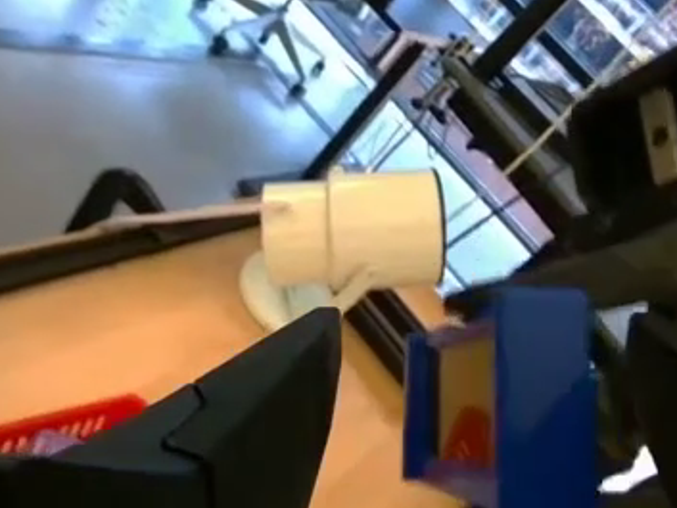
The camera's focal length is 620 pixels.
Find the distance between the blue block seen at (505, 399) and the camera. (Unit: cm) Roughly 9.2 centimeters from the viewpoint.
Sideways adjustment for the blue block seen at (505, 399) (cm)? Maybe 0.2 centimeters to the right.
